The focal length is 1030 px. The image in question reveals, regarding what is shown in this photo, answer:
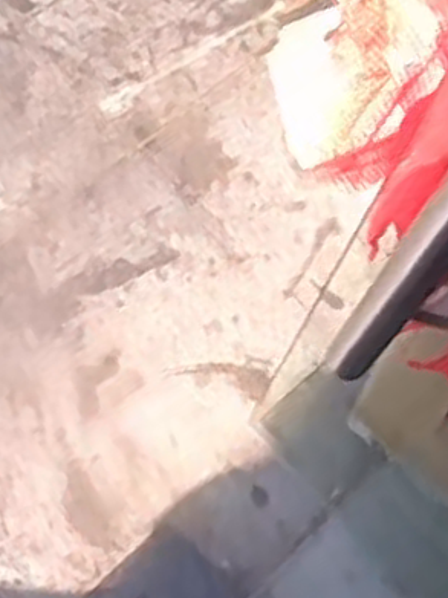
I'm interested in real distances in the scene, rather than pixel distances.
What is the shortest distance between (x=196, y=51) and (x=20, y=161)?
13.74 inches

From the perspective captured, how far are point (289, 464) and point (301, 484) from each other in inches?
1.24

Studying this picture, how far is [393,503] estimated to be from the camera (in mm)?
1415

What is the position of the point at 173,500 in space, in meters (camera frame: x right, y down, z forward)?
(-0.069, 0.275, 1.418)

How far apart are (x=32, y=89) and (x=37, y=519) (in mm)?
682

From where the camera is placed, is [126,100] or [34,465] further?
[126,100]

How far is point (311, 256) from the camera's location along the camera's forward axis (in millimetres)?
1571

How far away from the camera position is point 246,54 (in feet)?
5.620

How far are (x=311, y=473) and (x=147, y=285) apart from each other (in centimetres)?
36.1

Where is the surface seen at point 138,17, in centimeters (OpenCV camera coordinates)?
(-14.5, -47.5, 171.9)

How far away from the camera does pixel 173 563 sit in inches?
54.36

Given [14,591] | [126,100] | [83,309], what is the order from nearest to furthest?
[14,591] → [83,309] → [126,100]

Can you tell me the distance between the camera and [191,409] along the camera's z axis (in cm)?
145.9

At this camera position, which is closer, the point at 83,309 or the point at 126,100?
the point at 83,309

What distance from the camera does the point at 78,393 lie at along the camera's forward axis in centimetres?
146.4

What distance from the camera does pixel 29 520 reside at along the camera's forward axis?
54.88 inches

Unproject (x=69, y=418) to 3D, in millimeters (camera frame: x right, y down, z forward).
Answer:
(-216, 166, 1451)

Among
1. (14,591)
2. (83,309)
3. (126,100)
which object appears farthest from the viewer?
(126,100)

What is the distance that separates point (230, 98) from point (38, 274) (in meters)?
0.437

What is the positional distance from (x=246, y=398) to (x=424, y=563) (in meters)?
0.326

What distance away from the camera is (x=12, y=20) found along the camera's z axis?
169.1 cm

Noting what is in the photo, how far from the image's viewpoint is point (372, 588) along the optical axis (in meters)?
1.376
